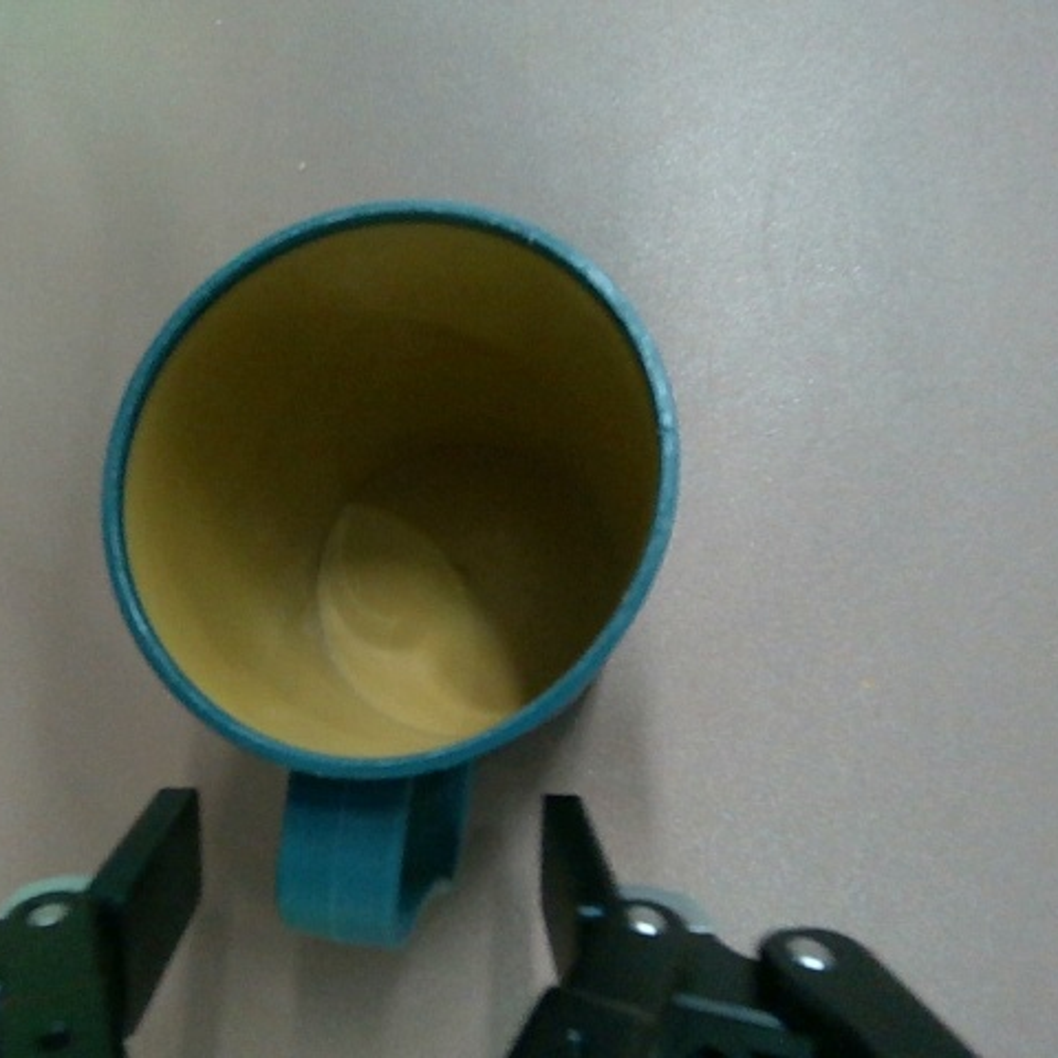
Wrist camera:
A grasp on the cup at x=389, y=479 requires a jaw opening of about 0.078 m.
